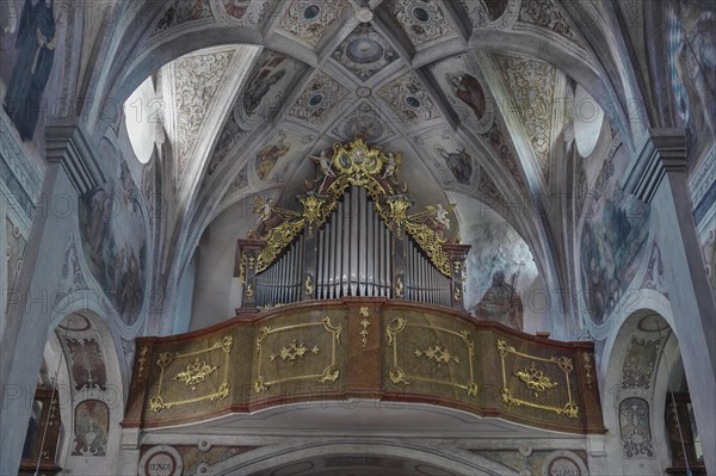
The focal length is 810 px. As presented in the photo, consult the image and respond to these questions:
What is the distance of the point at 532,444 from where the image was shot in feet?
41.5

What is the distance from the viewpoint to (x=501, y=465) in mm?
12500

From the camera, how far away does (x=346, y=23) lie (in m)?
14.5

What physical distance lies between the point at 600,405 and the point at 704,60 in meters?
5.70

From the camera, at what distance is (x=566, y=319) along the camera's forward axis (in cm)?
1399

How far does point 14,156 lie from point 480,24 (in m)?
7.98

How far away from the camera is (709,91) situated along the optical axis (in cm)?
916

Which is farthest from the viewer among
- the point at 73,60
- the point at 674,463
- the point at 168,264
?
the point at 168,264

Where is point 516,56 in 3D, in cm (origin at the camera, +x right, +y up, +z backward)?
(271, 311, -1389)

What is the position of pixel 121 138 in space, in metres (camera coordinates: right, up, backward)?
(-3.65, 1.53, -12.49)

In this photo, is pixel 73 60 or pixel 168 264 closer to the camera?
pixel 73 60

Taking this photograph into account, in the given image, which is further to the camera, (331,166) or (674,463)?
(331,166)

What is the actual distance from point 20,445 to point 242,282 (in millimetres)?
6629

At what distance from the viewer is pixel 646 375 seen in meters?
12.5

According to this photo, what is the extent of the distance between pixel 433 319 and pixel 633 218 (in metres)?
3.20

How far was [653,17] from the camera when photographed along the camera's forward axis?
34.4ft

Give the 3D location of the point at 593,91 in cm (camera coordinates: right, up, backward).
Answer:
(347, 216, -1193)

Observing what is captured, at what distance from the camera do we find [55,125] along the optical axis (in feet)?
31.3

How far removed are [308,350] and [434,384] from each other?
189cm

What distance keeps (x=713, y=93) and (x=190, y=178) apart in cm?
912

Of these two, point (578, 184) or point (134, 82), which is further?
point (578, 184)

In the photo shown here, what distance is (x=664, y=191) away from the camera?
32.2 feet

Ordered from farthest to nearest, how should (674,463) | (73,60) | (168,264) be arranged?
(168,264) > (674,463) > (73,60)
